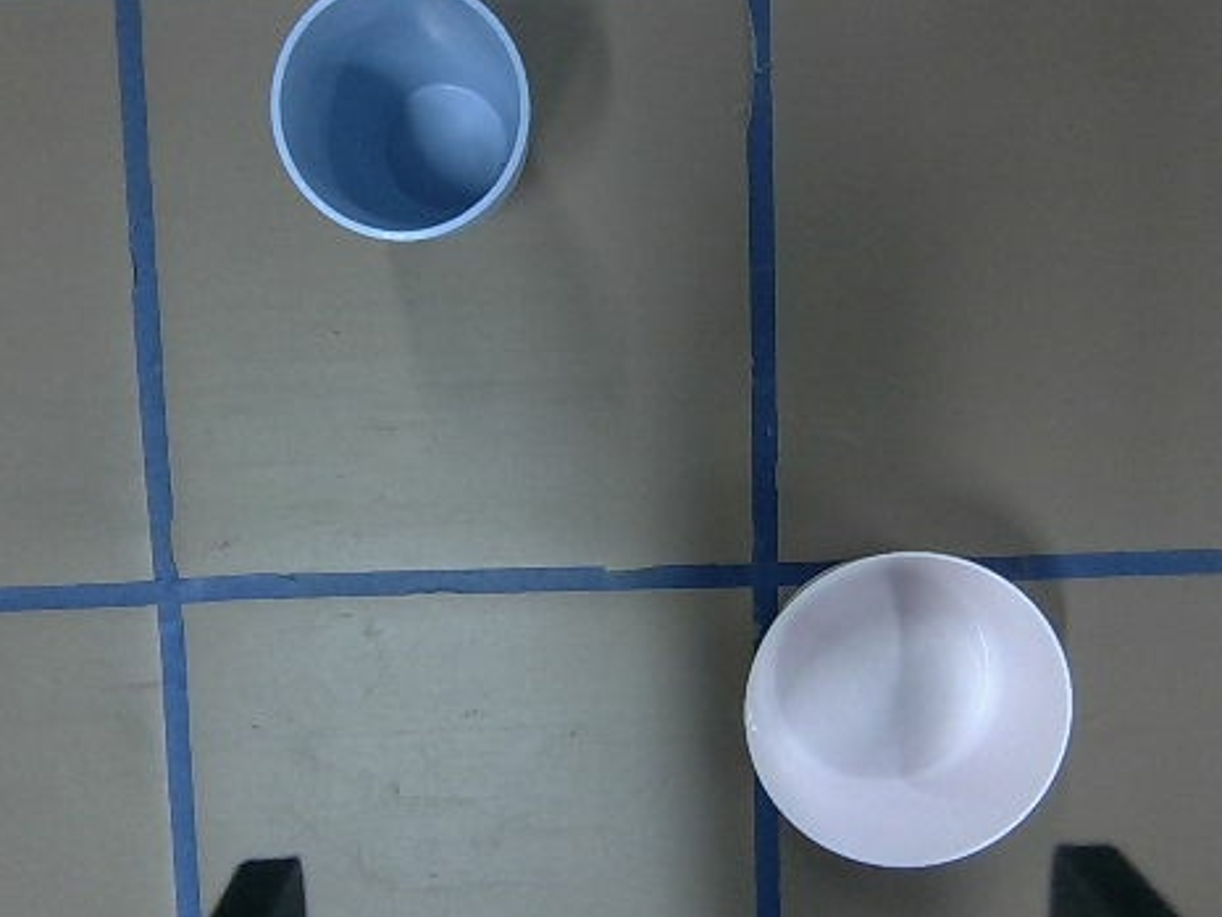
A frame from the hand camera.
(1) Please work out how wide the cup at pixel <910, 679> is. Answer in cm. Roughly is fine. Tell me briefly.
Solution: The cup at pixel <910, 679> is roughly 12 centimetres across.
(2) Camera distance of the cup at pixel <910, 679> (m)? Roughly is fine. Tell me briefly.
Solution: From the viewpoint of this photo, the cup at pixel <910, 679> is 0.49 metres away.
